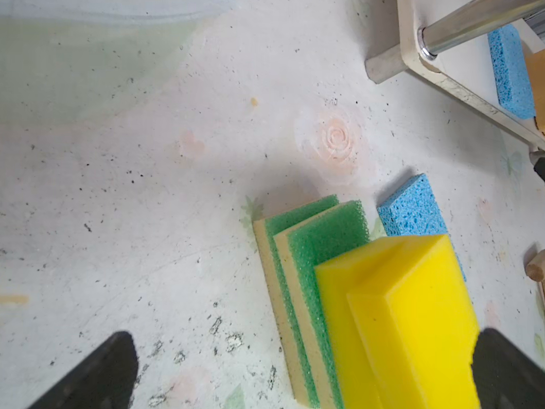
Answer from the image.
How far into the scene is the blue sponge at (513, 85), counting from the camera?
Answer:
Close to 41.6 cm.
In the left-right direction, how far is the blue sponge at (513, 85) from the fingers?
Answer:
Roughly 25.2 cm to the right for the blue sponge at (513, 85).
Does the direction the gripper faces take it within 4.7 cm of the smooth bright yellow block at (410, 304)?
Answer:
No.
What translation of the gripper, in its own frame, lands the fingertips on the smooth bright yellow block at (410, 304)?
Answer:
In the end effector's own frame, reaching the smooth bright yellow block at (410, 304) takes a move of 5.2 cm to the right, 5.0 cm down and 5.9 cm forward.
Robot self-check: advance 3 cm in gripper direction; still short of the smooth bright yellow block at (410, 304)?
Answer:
Yes.
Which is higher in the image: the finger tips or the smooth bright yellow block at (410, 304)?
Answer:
The smooth bright yellow block at (410, 304) is higher in the image.
